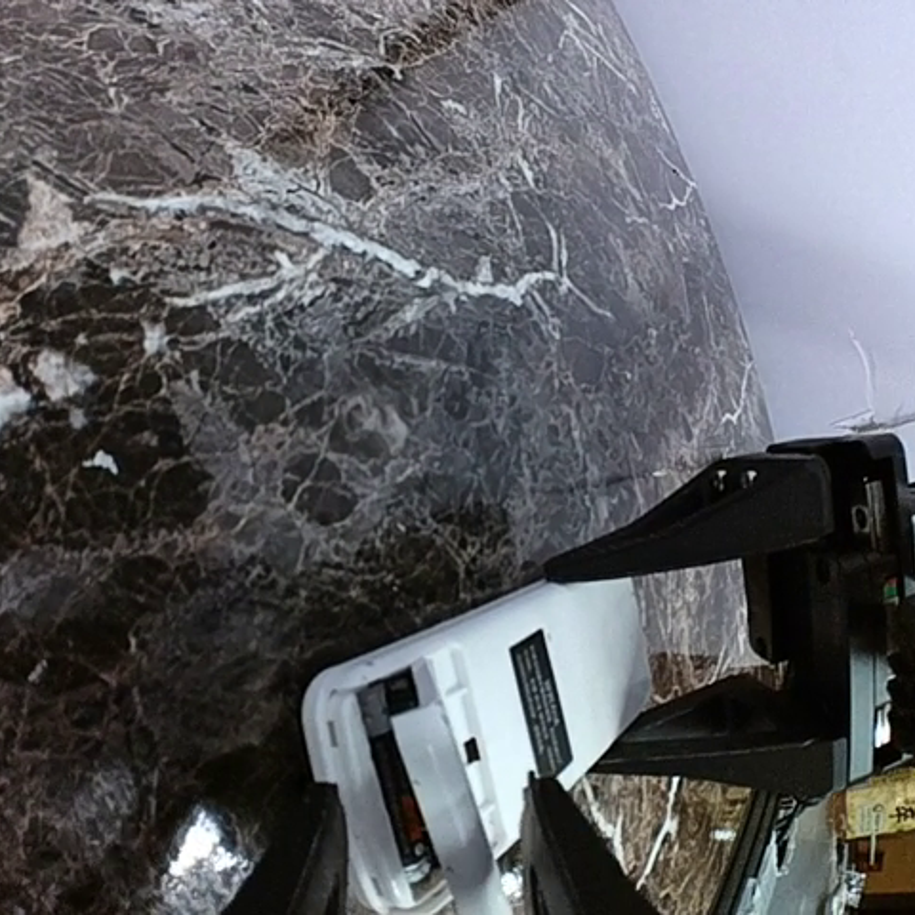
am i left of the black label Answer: yes
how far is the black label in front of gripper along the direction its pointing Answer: approx. 0.055 m
